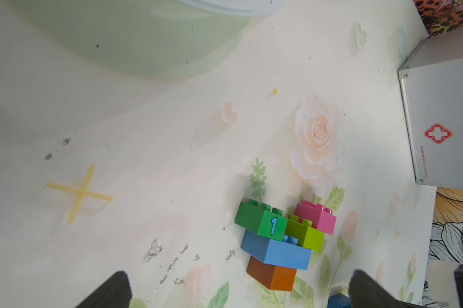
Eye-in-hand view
In the left-right direction, the pink brick at (315, 216) is displaced from the claw by eight centimetres right.
Relative to the jaws, the side-to-side position of the light blue bar at (276, 251) is three centimetres right.
The pink brick at (315, 216) lies ahead of the gripper tips, along the gripper axis, by twelve centimetres.
Right now, the green brick at (258, 219) is nine centimetres from the gripper tips.
Looking down the gripper's axis, the fingertips are behind the light blue bar at (276, 251) by eight centimetres.
